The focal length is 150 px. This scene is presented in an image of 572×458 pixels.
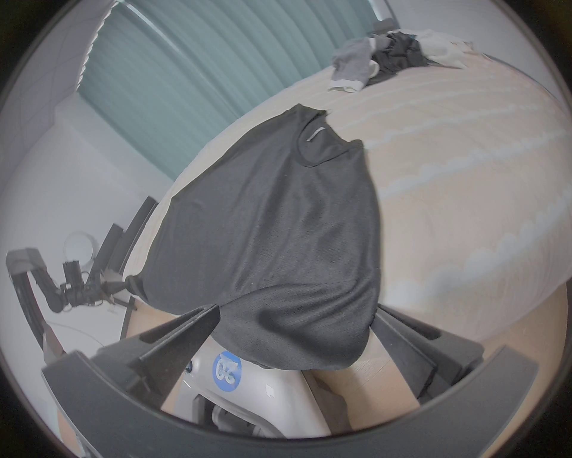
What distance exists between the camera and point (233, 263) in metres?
0.160

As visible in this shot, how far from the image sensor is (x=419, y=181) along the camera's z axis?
0.095 meters

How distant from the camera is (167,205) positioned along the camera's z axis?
65.3 centimetres

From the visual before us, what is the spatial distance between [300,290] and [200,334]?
6.7 cm

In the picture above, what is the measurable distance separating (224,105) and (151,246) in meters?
1.643

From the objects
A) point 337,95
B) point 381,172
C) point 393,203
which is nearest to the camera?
point 393,203

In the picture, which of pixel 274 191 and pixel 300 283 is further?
pixel 274 191

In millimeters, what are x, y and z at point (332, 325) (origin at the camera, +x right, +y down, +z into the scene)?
(30, 61, 87)

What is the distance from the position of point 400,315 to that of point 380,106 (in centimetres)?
27.8

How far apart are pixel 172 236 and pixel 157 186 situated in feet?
8.277

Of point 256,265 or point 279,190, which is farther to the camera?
point 279,190

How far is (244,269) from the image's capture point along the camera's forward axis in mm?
144

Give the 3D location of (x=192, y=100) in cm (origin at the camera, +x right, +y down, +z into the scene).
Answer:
(-100.5, -137.5, 121.0)

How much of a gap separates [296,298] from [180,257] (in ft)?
0.855

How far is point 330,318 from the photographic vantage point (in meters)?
0.088

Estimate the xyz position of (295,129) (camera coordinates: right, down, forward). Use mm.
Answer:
(20, -187, 264)

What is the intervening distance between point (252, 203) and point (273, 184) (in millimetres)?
38

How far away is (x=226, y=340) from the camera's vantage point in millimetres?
116

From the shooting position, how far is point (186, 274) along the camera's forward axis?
8.52 inches

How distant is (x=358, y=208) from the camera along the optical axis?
11.0cm

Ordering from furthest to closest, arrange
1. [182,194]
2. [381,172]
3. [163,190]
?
[163,190] → [182,194] → [381,172]

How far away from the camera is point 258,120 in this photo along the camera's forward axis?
54.6 centimetres
